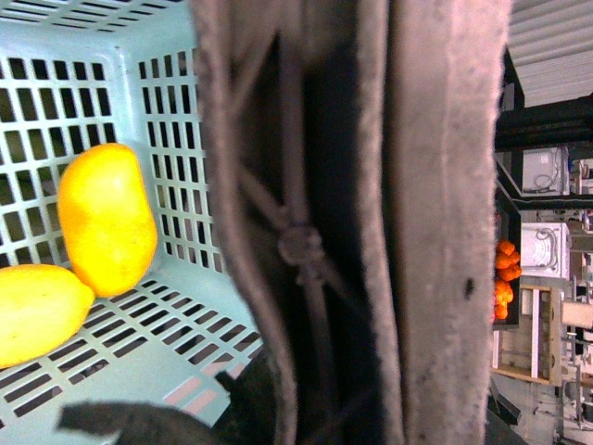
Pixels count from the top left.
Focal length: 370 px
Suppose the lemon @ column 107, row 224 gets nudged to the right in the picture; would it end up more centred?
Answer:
yes
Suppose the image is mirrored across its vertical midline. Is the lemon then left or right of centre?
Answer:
right
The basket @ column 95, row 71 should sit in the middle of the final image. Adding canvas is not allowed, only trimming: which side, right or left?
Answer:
right
